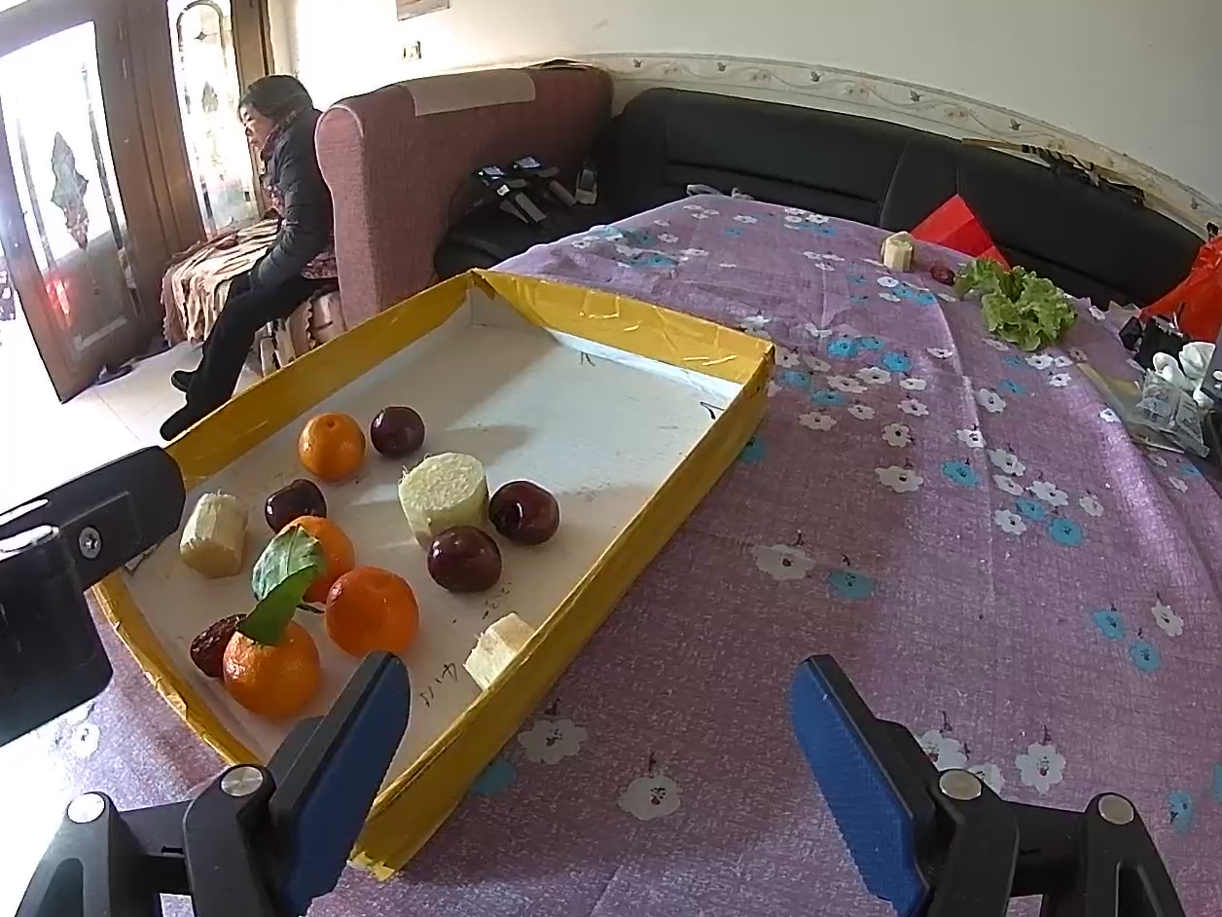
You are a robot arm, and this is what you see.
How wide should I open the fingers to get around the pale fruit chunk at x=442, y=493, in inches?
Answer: Roughly 1.4 inches.
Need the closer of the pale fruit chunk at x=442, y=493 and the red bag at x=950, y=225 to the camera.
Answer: The nearer one is the pale fruit chunk.
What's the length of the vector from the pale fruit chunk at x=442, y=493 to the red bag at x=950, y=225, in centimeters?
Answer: Roughly 113.4 centimeters.
